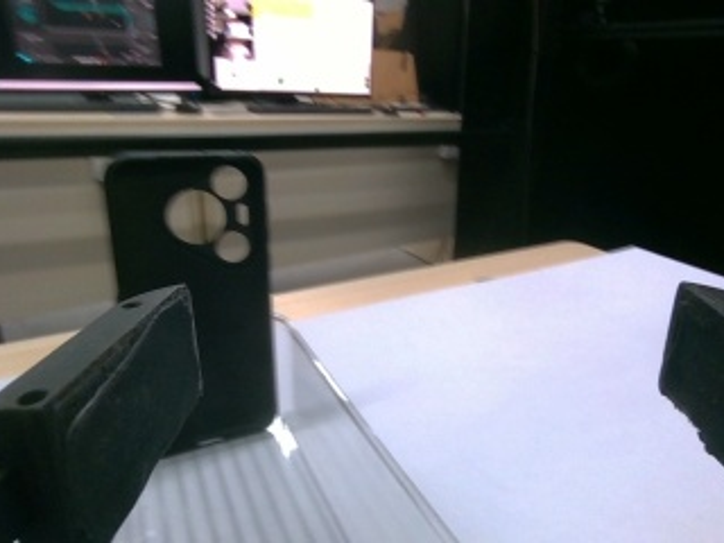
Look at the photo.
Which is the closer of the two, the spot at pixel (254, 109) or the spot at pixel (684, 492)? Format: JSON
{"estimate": "spot at pixel (684, 492)"}
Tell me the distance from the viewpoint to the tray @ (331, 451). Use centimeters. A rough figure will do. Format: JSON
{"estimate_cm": 25}
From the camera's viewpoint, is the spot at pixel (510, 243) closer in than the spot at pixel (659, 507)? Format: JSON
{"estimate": false}
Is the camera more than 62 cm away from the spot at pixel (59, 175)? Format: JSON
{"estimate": true}
